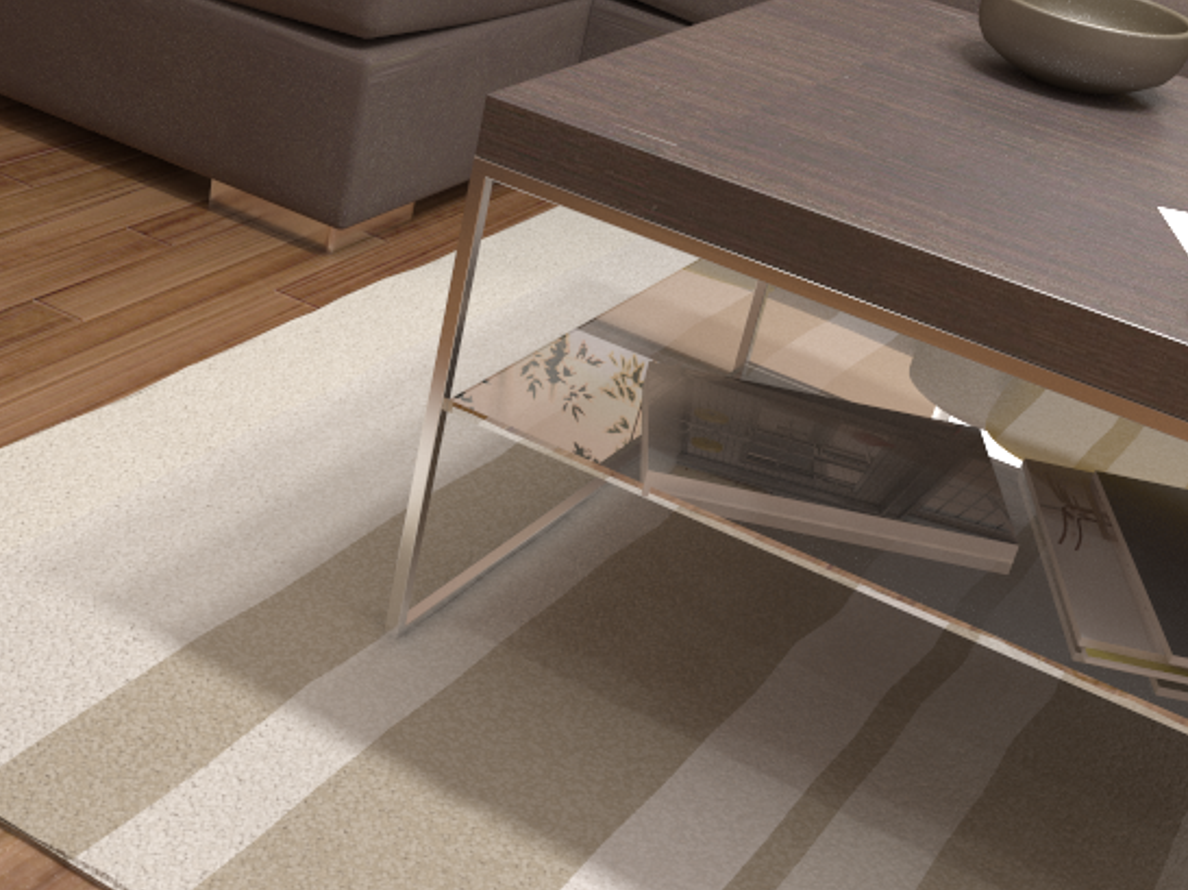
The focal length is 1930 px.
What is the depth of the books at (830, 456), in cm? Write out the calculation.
Opposite edges: (643, 427), (1006, 505)
Real size ≈ 34.6 cm
Apparent size = √((1006 − 643)² + (505 − 427)²) = 371 px
Distance = focal length × real size / apparent size = 1930 × 34.6 / 371 = 180.0 cm
